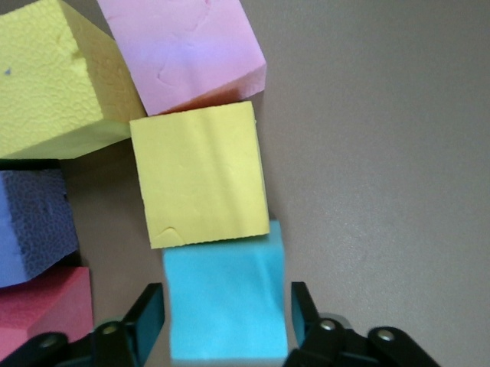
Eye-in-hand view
How far left or right of the fingertips is the matte purple block at pixel (x=38, y=235), in m? Round it.
=> 0.11 m to the left
What's the camera depth reading for the pink block at pixel (x=53, y=302), in m? Round it.
=> around 0.17 m
to point at the pink block at pixel (x=53, y=302) how must the gripper move in left right and up down
Give it in m. Round it.
=> 0.10 m to the left, then 0.01 m down
Please find the distance between the light blue block at pixel (x=225, y=283) and the gripper's fingertips. Give it in m. Round it.
=> around 0.02 m
